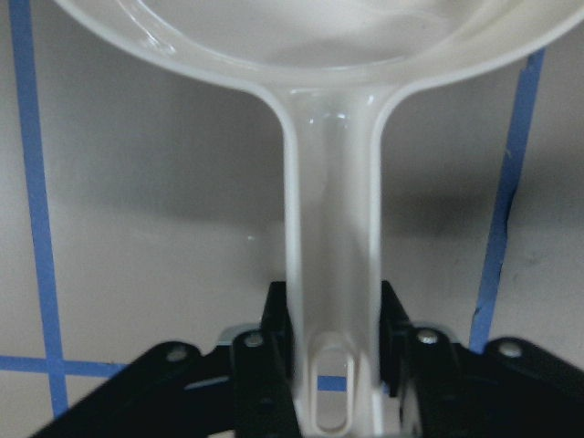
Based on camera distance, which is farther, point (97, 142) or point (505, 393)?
point (97, 142)

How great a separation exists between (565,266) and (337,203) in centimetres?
14.9

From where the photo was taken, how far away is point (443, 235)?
8.60 inches

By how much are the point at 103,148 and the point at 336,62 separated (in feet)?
0.404

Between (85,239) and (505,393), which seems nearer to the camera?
(505,393)

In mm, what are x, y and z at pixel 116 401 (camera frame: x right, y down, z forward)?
(-37, 38, 87)

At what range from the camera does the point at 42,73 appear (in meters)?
0.205

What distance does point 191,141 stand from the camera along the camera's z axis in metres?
0.211

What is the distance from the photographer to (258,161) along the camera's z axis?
0.212m

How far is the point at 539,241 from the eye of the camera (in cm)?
21.8

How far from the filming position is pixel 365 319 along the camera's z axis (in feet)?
0.463

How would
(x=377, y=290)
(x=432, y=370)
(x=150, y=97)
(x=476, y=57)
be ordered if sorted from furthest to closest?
(x=150, y=97)
(x=476, y=57)
(x=377, y=290)
(x=432, y=370)

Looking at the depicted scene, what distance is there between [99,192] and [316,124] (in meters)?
0.129

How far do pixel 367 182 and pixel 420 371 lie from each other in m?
0.069

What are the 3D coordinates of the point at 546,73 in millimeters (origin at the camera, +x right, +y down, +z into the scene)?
(121, -70, 203)

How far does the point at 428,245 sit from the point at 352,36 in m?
0.111

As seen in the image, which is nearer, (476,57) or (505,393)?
(505,393)

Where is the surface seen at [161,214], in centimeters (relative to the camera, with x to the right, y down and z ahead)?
(-6.9, -0.2, 21.7)

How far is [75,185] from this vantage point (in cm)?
21.5

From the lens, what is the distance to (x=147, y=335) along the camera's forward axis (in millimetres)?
229

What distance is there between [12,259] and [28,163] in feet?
0.171

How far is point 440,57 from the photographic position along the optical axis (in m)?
0.165

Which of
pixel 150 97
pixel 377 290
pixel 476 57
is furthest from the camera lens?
pixel 150 97
